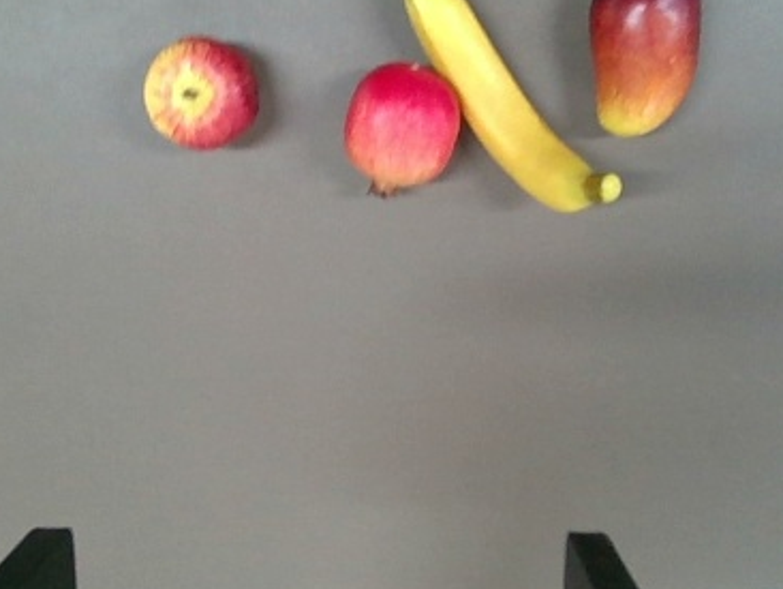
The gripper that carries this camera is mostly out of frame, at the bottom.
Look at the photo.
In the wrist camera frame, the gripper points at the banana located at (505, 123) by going up.
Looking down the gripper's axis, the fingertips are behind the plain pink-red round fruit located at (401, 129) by 35.5 cm.
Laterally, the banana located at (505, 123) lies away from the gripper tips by 9.5 cm to the right.
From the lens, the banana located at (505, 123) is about 53.4 cm away.
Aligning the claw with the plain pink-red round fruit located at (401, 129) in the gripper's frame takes 2.7 cm to the right and 11.2 cm up.
